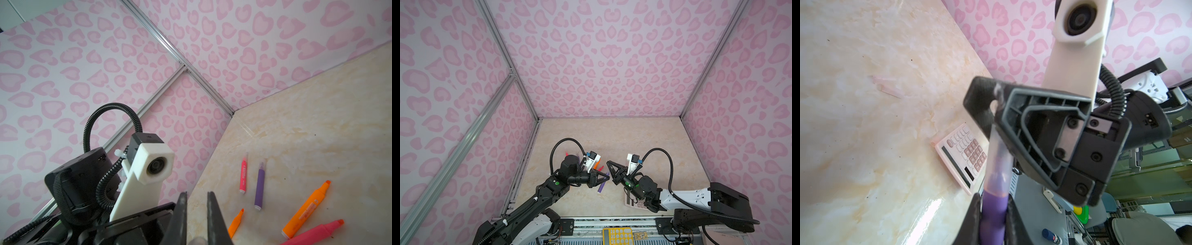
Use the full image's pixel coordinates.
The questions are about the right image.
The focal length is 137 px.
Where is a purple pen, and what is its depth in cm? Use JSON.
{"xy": [991, 224], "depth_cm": 6.9}
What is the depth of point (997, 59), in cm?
68.8
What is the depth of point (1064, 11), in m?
0.112
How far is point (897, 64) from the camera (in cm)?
31.2
